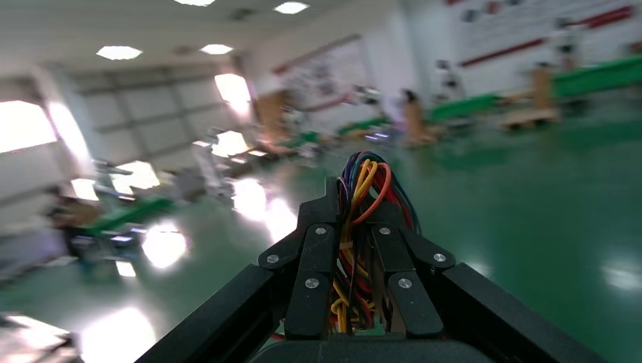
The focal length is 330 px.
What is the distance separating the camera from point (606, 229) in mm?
1940

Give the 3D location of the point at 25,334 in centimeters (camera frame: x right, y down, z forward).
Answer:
(-107.8, 54.1, 118.6)

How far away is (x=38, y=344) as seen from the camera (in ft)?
3.551

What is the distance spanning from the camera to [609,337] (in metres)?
1.318

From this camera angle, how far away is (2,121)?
455.7cm

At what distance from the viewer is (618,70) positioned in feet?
13.023

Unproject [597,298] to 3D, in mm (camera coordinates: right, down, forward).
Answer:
(1264, 522, 1507)

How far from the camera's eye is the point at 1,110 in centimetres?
456.6

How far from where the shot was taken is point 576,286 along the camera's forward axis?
1.607 metres

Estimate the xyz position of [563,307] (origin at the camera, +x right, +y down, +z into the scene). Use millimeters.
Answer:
(1115, 568, 1517)

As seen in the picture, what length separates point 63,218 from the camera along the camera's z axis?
415.0 cm

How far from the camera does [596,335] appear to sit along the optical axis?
52.85 inches
